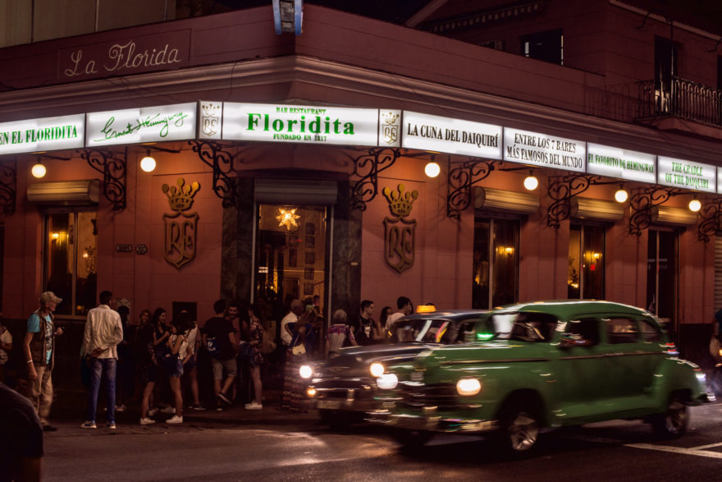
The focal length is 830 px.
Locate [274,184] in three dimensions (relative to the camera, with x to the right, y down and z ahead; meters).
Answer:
(-1.60, -1.05, 15.41)

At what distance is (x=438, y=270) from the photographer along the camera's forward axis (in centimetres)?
1697

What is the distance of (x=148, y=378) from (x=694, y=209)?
1446 centimetres

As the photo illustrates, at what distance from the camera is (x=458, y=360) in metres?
9.00

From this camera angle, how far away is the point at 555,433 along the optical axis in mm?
11398

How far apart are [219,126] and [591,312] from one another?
676 cm

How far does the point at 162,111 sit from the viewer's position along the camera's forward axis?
14000 mm

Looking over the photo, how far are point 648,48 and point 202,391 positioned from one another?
45.1 ft

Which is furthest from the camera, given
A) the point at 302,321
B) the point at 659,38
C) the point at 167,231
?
the point at 659,38

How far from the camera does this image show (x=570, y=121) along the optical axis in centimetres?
1814

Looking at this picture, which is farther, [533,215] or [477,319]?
[533,215]

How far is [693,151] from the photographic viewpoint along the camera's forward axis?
20.8 m

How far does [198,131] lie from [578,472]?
8178mm

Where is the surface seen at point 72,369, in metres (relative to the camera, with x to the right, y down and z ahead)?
(-5.88, 2.62, 16.97)

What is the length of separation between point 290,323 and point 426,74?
5838 mm

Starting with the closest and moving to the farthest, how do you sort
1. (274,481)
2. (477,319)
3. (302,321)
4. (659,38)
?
(274,481)
(477,319)
(302,321)
(659,38)

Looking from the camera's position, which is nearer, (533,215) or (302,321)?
(302,321)

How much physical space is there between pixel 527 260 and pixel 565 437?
7865 millimetres

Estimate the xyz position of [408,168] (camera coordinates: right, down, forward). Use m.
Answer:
(0.94, -1.44, 16.56)

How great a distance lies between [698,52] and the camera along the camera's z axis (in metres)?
22.4

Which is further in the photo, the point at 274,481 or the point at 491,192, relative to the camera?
the point at 491,192

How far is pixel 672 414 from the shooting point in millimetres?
10961

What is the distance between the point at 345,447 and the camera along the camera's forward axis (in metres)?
10.0
